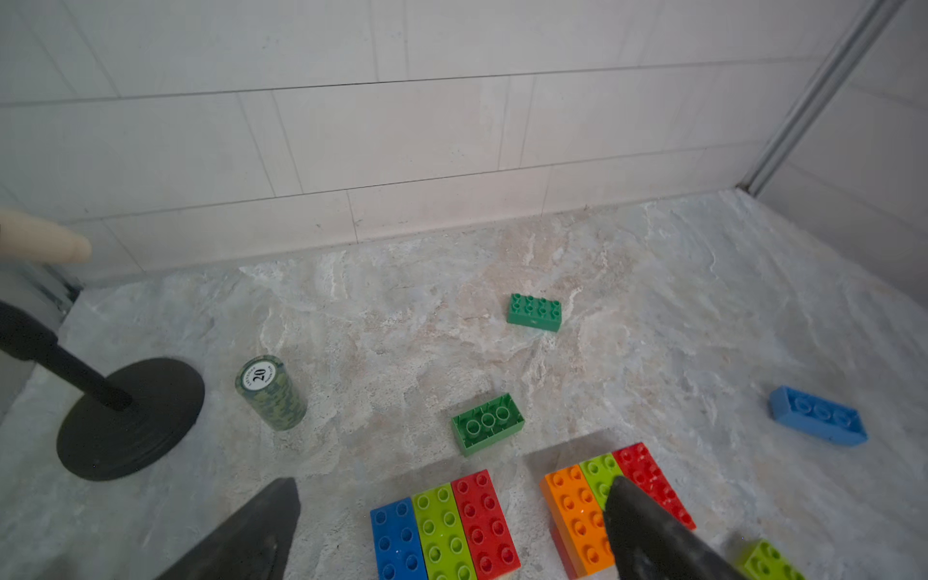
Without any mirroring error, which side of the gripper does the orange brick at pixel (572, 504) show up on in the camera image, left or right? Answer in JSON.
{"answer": "right"}
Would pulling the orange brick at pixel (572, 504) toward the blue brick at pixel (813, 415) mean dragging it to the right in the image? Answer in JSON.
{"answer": "yes"}
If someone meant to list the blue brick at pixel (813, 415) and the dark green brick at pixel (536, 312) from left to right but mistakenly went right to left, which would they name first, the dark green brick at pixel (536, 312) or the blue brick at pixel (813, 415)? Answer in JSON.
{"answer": "the blue brick"}
